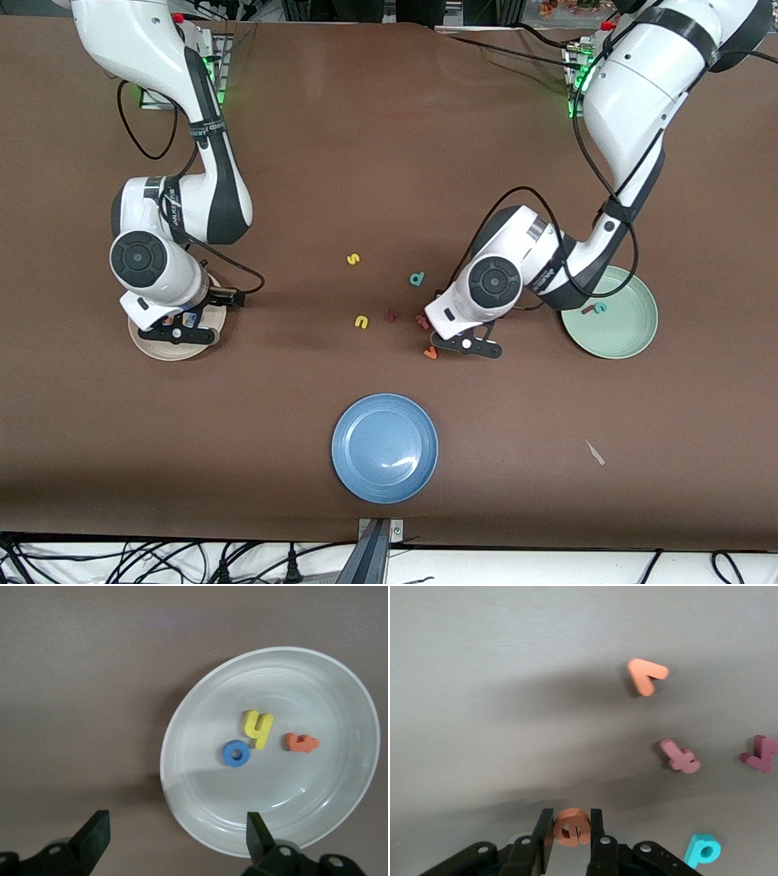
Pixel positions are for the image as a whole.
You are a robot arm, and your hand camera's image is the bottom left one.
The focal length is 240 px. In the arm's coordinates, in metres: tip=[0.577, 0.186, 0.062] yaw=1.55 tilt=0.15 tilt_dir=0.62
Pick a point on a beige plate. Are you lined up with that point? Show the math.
Beige plate: pixel (200, 707)
Spot straight below the gripper: (178, 785)
Error right in the picture ~ 0.022 m
Error up in the picture ~ 0.069 m
Picture right, in the arm's axes = (cos(yaw), sin(yaw)) = (cos(1.55), sin(1.55)) = (0.021, 1.000)
Picture up, in the arm's axes = (-sin(yaw), cos(yaw)) = (-1.000, 0.021)
Move = error right * picture right + error up * picture up = 0.022 * (0.021, 1.000) + 0.069 * (-1.000, 0.021) = (-0.069, 0.023) m
New position = tip + move = (0.577, 0.186) + (-0.069, 0.023) = (0.508, 0.209) m
Length of the move = sqrt((-0.069)**2 + 0.023**2) = 0.073 m
Lined up (within 0.02 m)? 0.073 >= 0.02, so no
